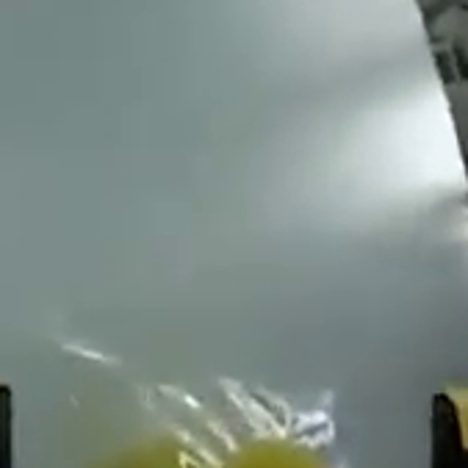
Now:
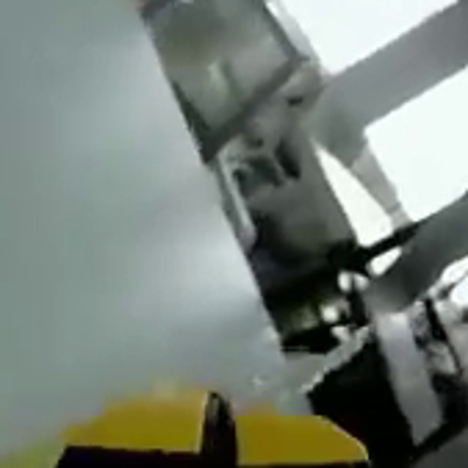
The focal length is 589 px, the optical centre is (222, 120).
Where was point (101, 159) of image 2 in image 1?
[353, 5]
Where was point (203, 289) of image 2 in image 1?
[427, 168]
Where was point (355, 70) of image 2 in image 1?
out of view
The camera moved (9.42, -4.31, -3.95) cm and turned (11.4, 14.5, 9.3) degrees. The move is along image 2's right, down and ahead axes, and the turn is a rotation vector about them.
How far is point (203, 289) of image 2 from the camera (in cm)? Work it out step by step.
Same point in image 1: (427, 168)
Lens distortion: too large to triangulate
Depth: about 61.2 cm
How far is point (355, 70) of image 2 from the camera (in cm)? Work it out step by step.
Same point in image 1: out of view, so can't triangulate
Depth: about 509.2 cm
